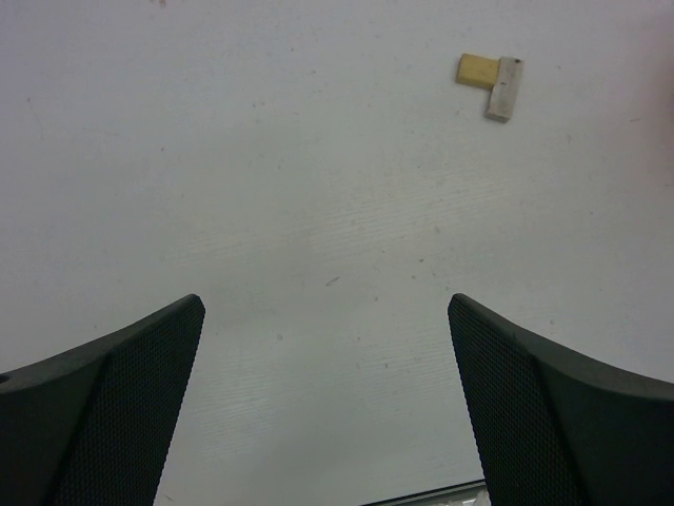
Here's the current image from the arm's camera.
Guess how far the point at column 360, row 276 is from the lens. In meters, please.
Roughly 0.35 m.

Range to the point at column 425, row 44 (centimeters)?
I'd estimate 36 cm.

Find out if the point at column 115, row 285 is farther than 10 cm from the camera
yes

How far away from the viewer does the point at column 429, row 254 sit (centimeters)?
I'd estimate 35 cm.

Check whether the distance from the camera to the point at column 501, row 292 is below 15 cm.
no

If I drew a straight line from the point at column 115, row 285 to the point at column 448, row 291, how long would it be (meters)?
0.28 m

